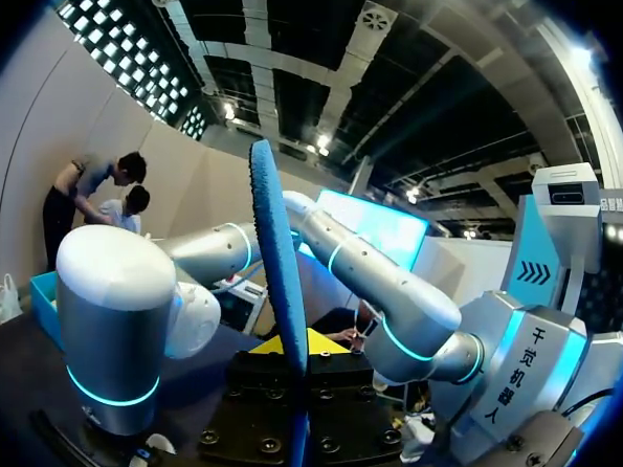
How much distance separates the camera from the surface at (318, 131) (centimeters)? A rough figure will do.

about 619 centimeters

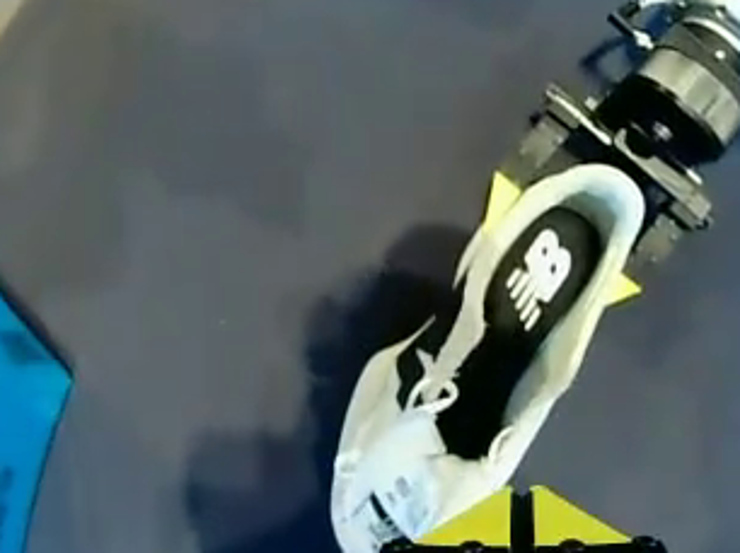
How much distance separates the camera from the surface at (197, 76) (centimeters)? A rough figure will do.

about 38 centimeters

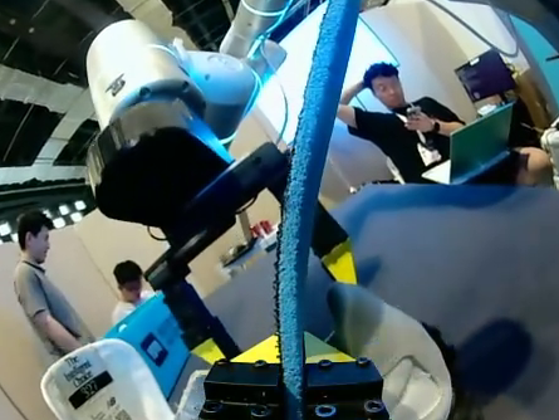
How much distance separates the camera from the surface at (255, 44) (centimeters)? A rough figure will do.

about 53 centimeters

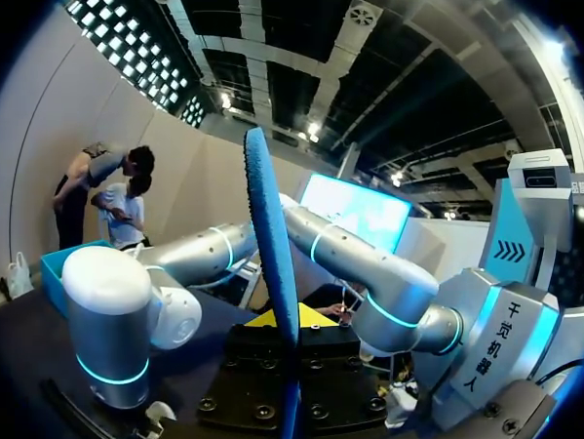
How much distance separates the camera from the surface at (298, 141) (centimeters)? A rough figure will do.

about 736 centimeters

